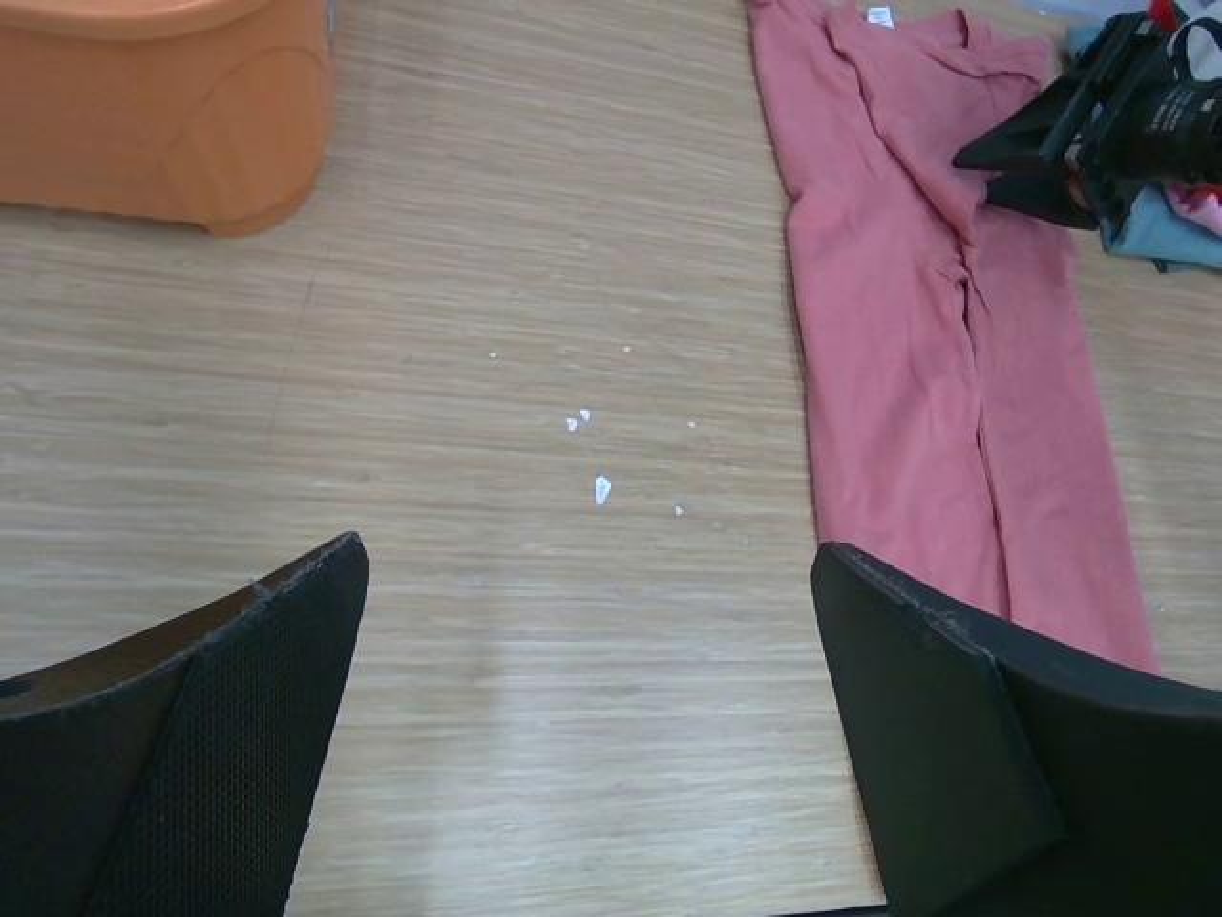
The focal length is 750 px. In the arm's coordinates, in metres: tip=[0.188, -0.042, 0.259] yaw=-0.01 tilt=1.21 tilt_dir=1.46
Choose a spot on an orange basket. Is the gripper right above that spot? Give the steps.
Orange basket: at (163, 109)
Spot straight below the gripper: (469, 651)
Error right in the picture ≈ -0.144 m
Error up in the picture ≈ 0.199 m
Picture right, in the arm's axes = (cos(yaw), sin(yaw)) = (cos(-0.01), sin(-0.01)) = (1.000, -0.010)
Picture up, in the arm's axes = (-sin(yaw), cos(yaw)) = (0.010, 1.000)
Move = error right · picture right + error up · picture up = -0.144 · (1.000, -0.010) + 0.199 · (0.010, 1.000) = (-0.142, 0.200) m
Goal = tip + move = (0.188, -0.042) + (-0.142, 0.200) = (0.046, 0.158) m
Length of the move = √((-0.142)² + 0.200²) = 0.245 m
Lined up (within 0.02 m)? 0.245 ≥ 0.02, so no
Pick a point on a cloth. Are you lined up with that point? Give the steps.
Cloth: at (961, 453)
Spot straight below the gripper: (469, 651)
Error right in the picture ≈ 0.313 m
Error up in the picture ≈ 0.131 m
Picture right, in the arm's axes = (cos(yaw), sin(yaw)) = (cos(-0.01), sin(-0.01)) = (1.000, -0.010)
Picture up, in the arm's axes = (-sin(yaw), cos(yaw)) = (0.010, 1.000)
Move = error right · picture right + error up · picture up = 0.313 · (1.000, -0.010) + 0.131 · (0.010, 1.000) = (0.314, 0.128) m
Goal = tip + move = (0.188, -0.042) + (0.314, 0.128) = (0.502, 0.086) m
Length of the move = √(0.314² + 0.128²) = 0.339 m
Lined up (within 0.02 m)? 0.339 ≥ 0.02, so no
